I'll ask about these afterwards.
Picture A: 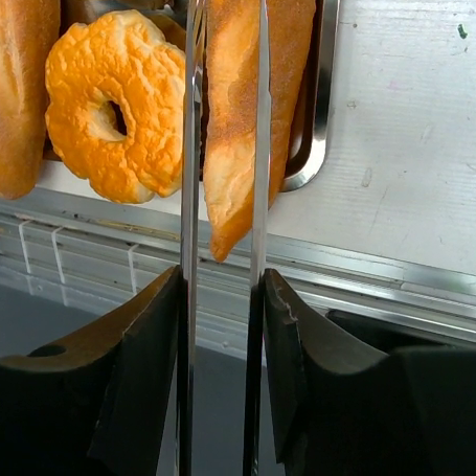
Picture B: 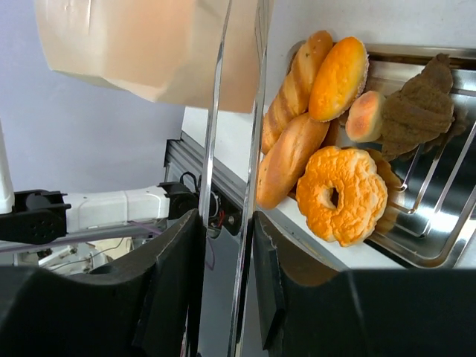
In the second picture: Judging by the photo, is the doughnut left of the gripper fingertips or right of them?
Right
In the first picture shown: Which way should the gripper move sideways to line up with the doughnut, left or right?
Left
